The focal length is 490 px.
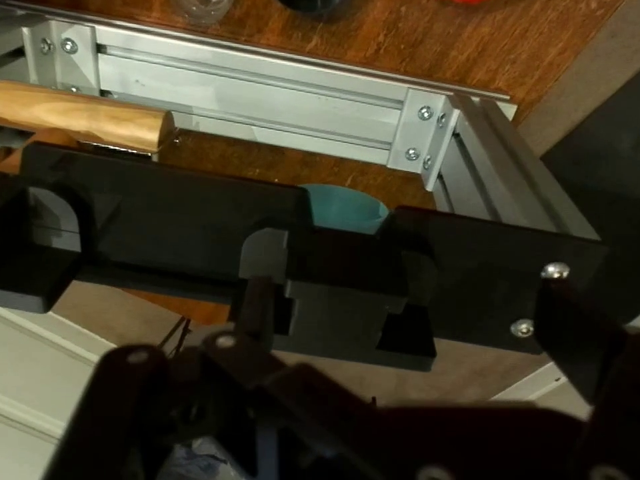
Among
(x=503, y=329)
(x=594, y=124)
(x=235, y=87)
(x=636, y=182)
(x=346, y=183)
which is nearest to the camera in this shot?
(x=503, y=329)

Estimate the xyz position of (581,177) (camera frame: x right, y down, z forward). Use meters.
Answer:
(0.729, -0.174, 1.380)

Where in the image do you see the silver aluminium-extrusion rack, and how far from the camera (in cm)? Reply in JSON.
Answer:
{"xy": [250, 94], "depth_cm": 43.6}

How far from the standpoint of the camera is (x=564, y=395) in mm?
1677

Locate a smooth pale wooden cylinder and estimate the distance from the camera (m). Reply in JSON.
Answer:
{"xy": [81, 115], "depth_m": 0.320}

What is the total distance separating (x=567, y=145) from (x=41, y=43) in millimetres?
1296

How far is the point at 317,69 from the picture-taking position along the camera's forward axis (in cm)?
42.3

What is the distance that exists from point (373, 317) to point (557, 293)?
8.9 centimetres

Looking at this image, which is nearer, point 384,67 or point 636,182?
point 384,67

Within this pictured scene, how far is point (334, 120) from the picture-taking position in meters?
0.45

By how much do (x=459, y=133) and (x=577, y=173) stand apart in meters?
1.16

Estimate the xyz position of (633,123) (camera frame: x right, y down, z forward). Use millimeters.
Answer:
(813, -305, 1290)

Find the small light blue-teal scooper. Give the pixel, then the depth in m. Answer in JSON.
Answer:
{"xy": [347, 208], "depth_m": 0.323}

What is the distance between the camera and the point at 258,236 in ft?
0.79

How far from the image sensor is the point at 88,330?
5.742 ft

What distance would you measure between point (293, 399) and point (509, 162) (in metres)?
0.28

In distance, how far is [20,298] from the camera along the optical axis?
0.21m

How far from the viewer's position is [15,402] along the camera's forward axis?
4.688 feet

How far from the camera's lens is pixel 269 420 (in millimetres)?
93

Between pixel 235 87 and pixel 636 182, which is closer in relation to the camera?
pixel 235 87
